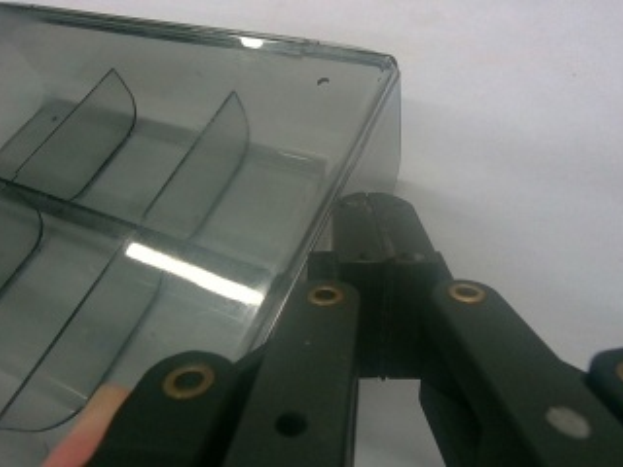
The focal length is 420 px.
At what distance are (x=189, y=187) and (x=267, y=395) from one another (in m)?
0.133

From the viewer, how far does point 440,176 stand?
0.487ft

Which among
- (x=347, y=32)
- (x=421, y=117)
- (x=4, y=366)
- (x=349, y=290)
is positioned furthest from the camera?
(x=347, y=32)

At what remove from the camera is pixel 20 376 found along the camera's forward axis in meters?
0.135

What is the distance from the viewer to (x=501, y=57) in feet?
0.565

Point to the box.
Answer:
(121, 242)

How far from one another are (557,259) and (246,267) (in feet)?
0.317

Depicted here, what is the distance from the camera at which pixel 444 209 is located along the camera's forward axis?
141 millimetres

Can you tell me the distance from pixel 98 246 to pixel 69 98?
3.70 inches

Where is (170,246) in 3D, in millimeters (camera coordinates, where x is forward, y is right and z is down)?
(156, -50, 5)

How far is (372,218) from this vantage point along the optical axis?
0.095 metres

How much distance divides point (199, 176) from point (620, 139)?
6.20 inches

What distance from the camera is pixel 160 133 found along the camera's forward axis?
0.647 feet

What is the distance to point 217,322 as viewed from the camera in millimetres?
127

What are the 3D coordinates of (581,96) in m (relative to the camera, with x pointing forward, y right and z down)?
(0.153, 0.102, -0.052)

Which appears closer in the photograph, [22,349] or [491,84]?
[22,349]

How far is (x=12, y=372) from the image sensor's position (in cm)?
13.6

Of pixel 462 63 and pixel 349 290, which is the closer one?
pixel 349 290
